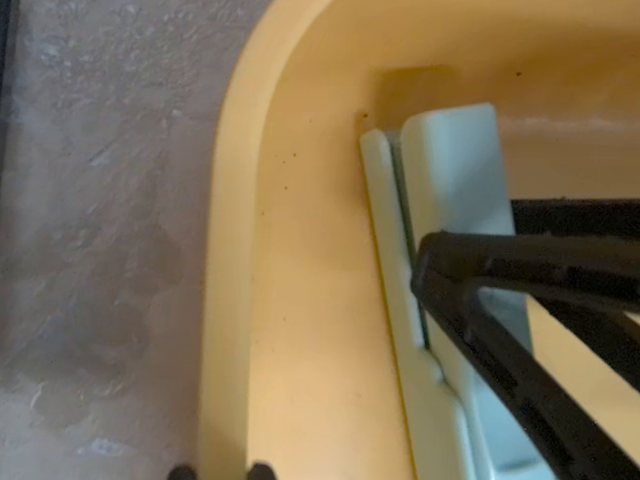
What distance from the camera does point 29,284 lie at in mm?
142

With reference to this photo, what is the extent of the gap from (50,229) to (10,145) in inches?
0.96

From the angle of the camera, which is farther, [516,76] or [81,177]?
[516,76]

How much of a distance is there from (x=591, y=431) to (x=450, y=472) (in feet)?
0.127

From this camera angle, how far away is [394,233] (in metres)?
0.158

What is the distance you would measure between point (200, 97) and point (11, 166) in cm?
5.5

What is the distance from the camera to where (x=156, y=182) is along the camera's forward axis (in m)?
0.153

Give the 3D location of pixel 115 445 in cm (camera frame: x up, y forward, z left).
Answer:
(-5.1, 15.0, 5.6)

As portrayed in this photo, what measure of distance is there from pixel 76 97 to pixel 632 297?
0.137m

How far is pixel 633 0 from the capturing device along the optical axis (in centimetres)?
13.8

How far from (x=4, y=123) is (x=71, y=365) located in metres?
0.064

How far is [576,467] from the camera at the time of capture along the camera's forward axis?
0.121 metres

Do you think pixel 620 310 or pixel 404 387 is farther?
pixel 404 387

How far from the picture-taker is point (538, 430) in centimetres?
12.7

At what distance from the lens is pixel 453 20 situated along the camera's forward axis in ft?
0.450

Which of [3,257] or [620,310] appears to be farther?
[3,257]

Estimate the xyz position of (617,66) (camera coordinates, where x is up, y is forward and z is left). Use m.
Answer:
(0.048, 0.172, -0.084)

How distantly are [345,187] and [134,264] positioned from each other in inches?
2.49

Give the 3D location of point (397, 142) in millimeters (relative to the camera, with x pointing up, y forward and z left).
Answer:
(26, 159, -20)

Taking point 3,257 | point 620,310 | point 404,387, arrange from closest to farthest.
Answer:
1. point 620,310
2. point 3,257
3. point 404,387

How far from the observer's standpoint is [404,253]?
0.157m

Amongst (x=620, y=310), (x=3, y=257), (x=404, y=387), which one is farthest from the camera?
(x=404, y=387)

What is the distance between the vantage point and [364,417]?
0.544 feet
